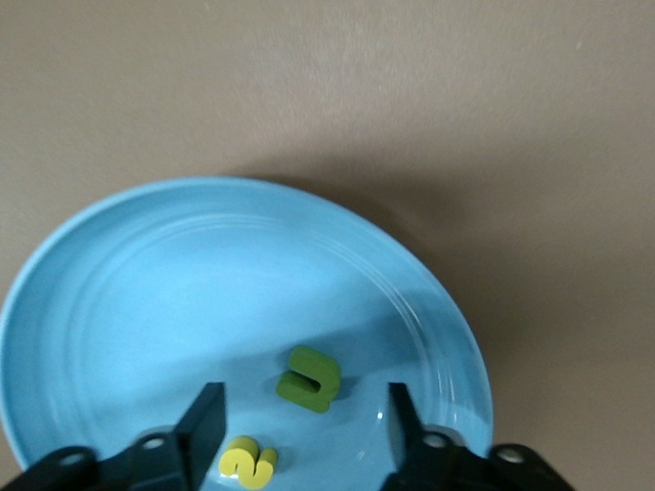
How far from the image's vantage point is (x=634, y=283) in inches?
6.04

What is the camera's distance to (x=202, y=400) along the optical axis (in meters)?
0.139

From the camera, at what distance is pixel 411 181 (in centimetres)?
14.9

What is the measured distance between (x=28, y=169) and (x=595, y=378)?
0.249m

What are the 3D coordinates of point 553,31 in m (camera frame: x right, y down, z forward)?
(0.075, -0.074, 0.133)

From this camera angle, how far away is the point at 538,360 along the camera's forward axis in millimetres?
165

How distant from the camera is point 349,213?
0.131 m

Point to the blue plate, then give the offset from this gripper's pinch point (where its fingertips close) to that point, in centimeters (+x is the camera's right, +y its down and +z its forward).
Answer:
(124,297), offset (-7.6, -4.3, 0.0)

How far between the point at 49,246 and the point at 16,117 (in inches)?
2.19

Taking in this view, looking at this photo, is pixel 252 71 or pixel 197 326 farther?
pixel 197 326

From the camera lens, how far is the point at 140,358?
0.172 meters

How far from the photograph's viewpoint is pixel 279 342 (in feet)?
0.542

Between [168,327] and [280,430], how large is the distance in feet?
0.220

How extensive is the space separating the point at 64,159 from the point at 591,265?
0.212m

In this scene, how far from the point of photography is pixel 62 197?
0.530 ft

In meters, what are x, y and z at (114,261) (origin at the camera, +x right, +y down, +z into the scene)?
(-0.086, 0.005, 0.157)

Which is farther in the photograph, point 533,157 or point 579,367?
point 579,367
